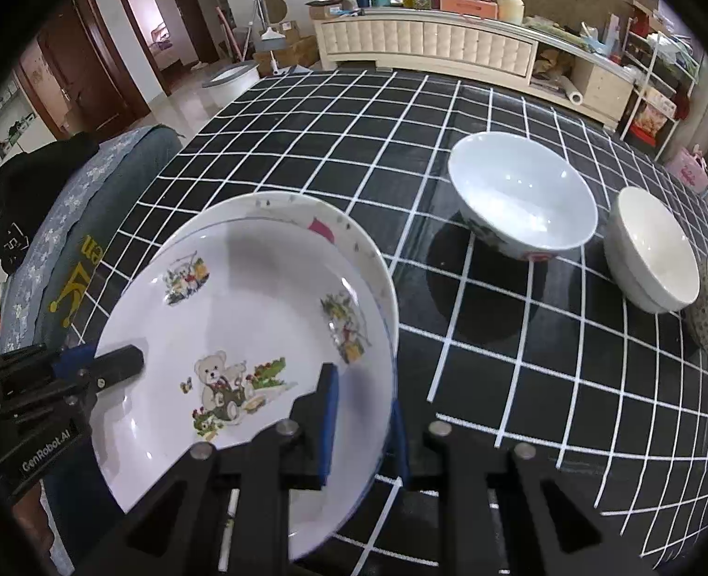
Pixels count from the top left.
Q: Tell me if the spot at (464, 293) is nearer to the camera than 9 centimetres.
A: no
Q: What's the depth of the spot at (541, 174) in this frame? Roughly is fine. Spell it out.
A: seventeen centimetres
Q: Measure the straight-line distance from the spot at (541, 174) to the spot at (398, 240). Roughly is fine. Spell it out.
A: thirteen centimetres
